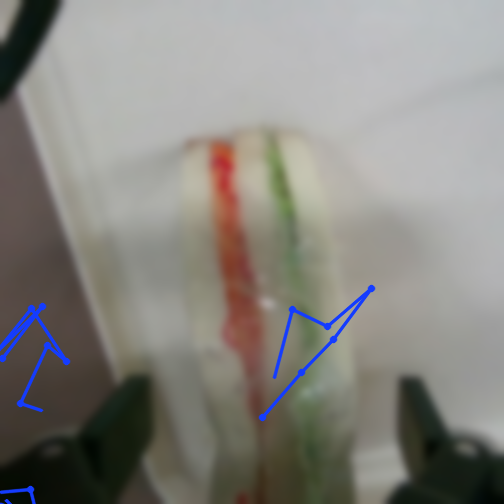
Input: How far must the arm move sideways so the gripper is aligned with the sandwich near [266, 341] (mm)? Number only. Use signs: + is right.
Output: -3
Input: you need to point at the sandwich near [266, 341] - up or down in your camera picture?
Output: up
